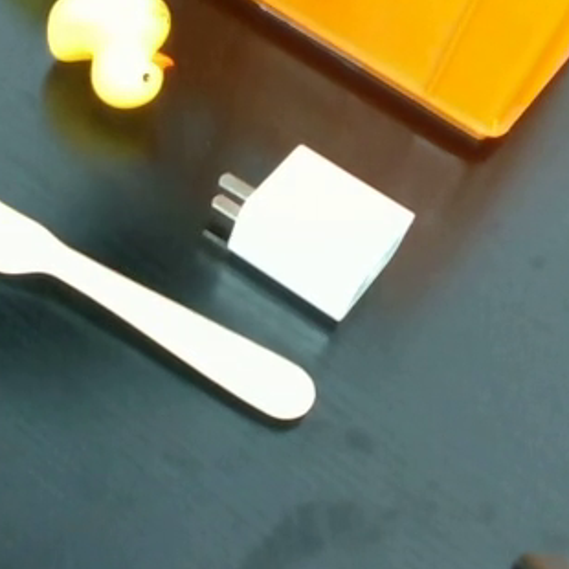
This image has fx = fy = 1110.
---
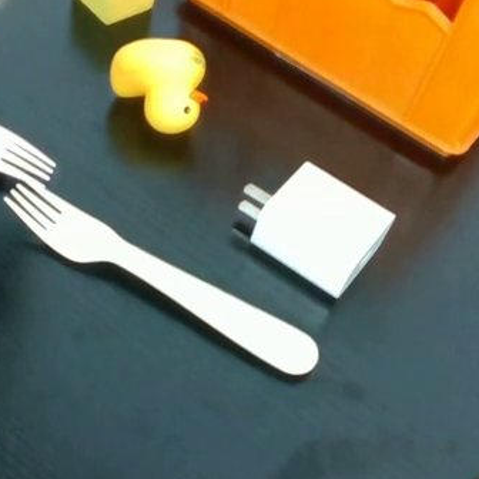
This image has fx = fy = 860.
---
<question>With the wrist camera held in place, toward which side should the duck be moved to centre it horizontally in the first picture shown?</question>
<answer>right</answer>
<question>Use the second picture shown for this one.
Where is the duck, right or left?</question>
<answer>left</answer>
